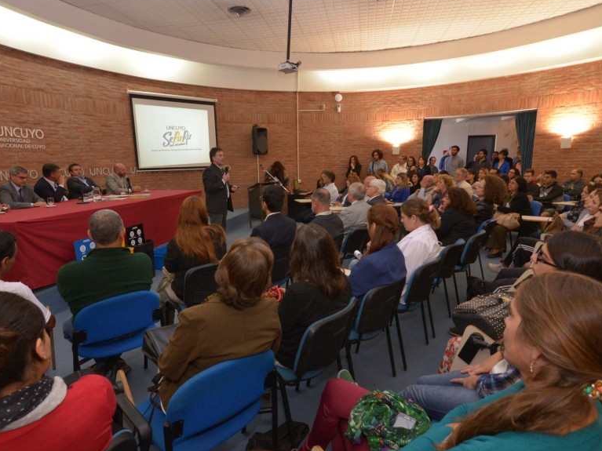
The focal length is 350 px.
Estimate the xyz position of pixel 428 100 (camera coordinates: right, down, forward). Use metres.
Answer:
(3.73, -3.67, 10.32)

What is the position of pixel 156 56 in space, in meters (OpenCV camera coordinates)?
(-3.48, -4.05, 8.29)

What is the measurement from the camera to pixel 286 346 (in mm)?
2035

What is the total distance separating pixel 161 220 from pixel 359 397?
15.8 ft

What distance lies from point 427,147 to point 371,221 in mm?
8794

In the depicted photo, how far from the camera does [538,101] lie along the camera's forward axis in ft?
28.7

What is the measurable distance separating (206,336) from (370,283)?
1.46 m

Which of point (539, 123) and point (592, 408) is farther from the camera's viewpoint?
point (539, 123)

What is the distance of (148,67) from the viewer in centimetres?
818

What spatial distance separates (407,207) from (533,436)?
2.64m

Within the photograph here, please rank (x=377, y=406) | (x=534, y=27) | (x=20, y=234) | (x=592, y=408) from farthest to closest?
(x=534, y=27) > (x=20, y=234) > (x=377, y=406) > (x=592, y=408)

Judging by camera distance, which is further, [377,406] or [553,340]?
[377,406]

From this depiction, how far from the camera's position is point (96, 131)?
726cm

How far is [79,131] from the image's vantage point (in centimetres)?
692

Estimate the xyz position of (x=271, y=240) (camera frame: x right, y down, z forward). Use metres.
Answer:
(-0.29, 0.15, 3.39)

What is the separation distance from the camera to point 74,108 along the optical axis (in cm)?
680

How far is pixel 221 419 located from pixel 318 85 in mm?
10520

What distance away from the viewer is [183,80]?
8883 mm

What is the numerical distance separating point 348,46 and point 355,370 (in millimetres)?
8919

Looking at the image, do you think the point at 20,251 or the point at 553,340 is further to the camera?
the point at 20,251

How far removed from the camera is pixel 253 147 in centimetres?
1021

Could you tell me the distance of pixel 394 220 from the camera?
108 inches

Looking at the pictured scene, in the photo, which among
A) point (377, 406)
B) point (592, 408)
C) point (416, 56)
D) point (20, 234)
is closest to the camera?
point (592, 408)
